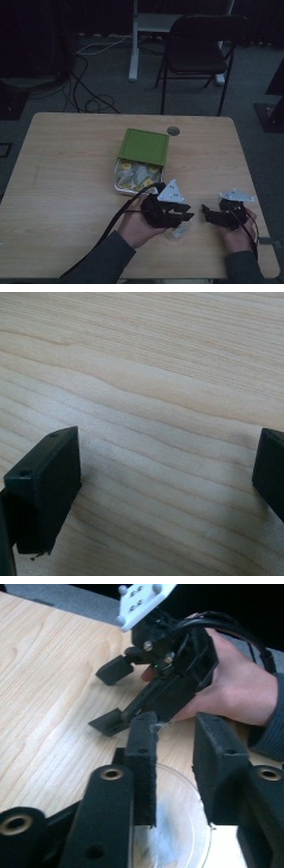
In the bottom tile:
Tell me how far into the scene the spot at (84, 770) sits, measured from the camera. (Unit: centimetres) roughly 24.7 cm
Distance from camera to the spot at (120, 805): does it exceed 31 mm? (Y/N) Y
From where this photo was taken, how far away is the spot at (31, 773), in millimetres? roughly 241 mm
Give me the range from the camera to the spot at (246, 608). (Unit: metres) roughly 1.044 m
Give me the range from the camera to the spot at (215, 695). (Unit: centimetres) roughly 22.4 cm
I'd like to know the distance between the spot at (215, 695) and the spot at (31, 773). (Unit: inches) roughly 7.2 in
